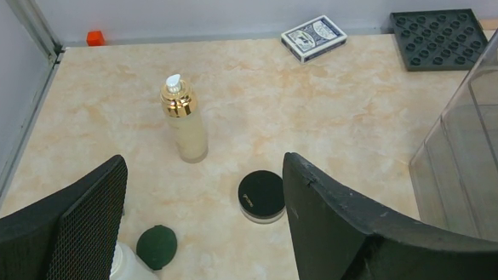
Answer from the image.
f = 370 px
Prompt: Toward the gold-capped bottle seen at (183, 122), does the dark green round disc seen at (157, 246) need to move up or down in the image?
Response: Up

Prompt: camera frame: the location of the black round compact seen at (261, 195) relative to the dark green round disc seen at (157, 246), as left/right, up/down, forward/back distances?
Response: 5.1 inches right, 2.5 inches up, 0.0 inches forward

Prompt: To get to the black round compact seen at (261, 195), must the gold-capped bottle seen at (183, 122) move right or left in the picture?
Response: Right

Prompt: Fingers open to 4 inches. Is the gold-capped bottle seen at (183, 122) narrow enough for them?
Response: Yes

